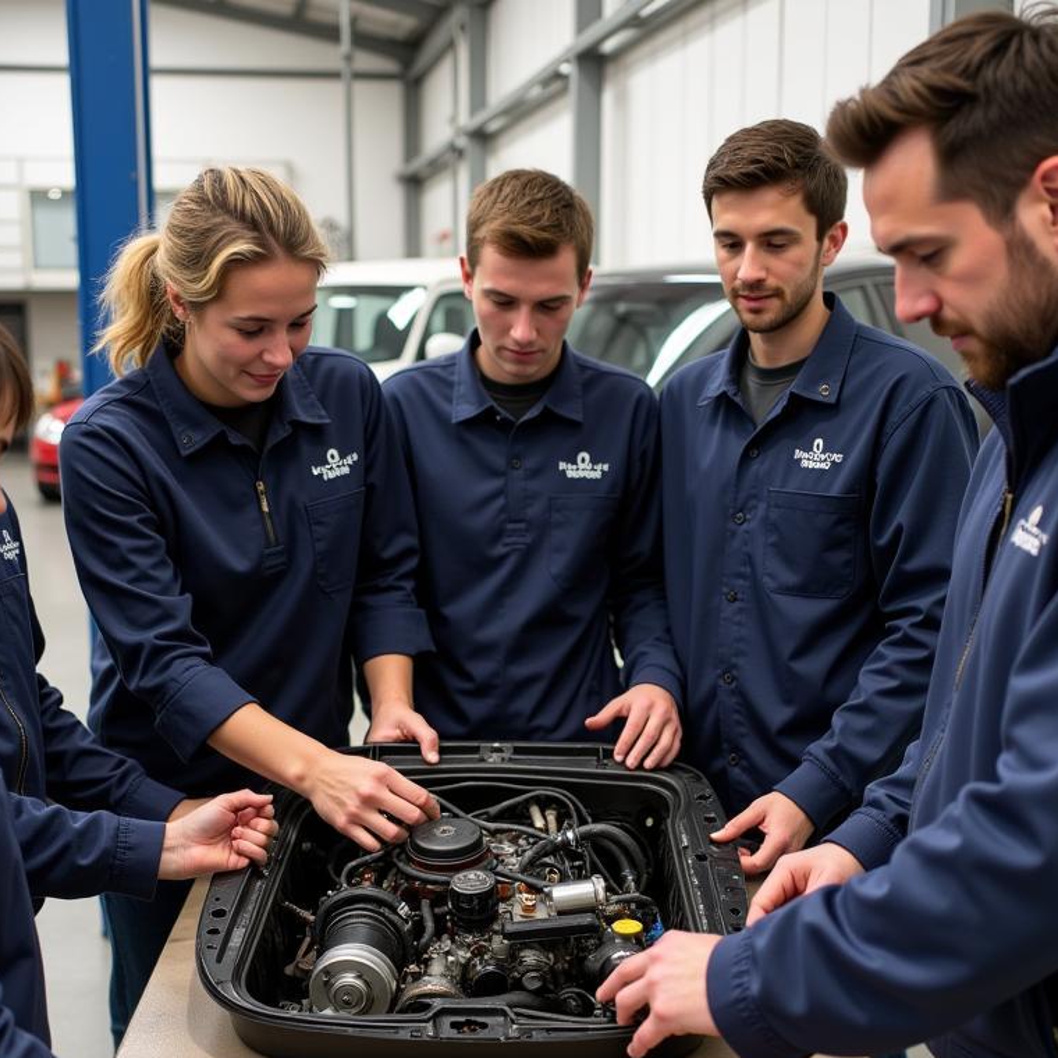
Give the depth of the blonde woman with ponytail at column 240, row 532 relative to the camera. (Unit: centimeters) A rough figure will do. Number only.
291
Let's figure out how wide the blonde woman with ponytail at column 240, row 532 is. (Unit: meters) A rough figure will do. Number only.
0.46
